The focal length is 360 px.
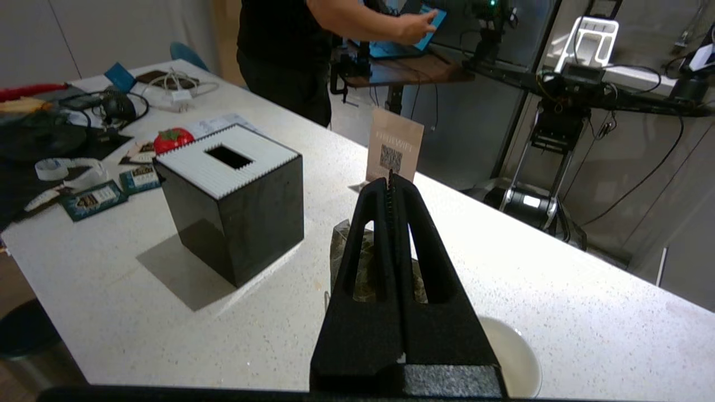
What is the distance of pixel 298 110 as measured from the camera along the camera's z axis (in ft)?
3.818

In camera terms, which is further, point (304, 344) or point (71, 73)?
point (71, 73)

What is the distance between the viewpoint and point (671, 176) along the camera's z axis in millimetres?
1323

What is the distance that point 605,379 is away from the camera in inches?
16.39

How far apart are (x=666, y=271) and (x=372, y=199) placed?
52.65 inches

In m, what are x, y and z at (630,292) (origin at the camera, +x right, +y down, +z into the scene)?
(0.400, 0.134, 0.521)

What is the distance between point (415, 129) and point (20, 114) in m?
0.925

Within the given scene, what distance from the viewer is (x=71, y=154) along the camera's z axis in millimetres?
721

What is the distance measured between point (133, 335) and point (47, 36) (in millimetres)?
1913

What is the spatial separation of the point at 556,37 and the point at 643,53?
0.508 m

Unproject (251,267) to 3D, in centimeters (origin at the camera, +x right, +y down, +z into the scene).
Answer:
(-14.9, 9.1, 49.6)

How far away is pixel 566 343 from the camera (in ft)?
1.489

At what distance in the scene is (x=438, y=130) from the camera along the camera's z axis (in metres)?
1.834

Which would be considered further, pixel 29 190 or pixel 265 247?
pixel 29 190

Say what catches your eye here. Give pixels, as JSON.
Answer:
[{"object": "tea bag", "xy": [366, 272]}]

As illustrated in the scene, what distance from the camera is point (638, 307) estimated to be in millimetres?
500

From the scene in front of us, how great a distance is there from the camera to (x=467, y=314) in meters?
0.079

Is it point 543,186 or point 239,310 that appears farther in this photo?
point 543,186
